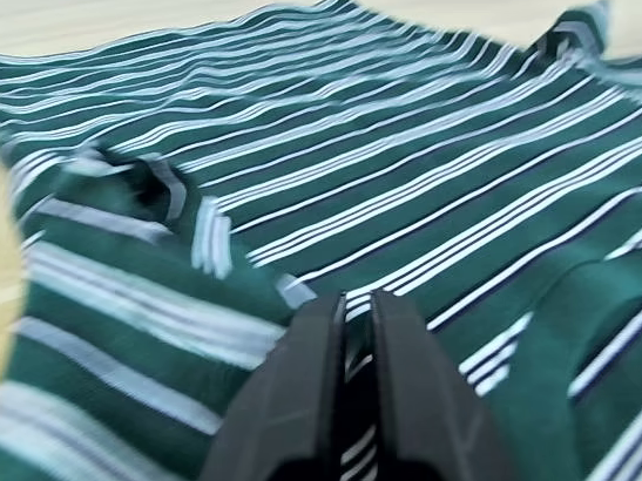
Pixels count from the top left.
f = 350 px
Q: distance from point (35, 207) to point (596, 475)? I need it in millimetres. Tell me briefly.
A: Point (35, 207) and point (596, 475) sit about 177 millimetres from each other.
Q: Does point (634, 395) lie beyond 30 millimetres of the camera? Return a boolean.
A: True
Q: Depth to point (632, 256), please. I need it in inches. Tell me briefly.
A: Point (632, 256) sits 4.1 inches from the camera.
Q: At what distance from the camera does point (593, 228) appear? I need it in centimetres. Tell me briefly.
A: Looking through the camera, point (593, 228) is about 12.5 centimetres away.
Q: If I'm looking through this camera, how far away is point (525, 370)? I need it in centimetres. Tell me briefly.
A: From the lens, point (525, 370) is about 8.3 centimetres away.
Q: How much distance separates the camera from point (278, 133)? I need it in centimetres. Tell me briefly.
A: The depth of point (278, 133) is 18.6 centimetres.
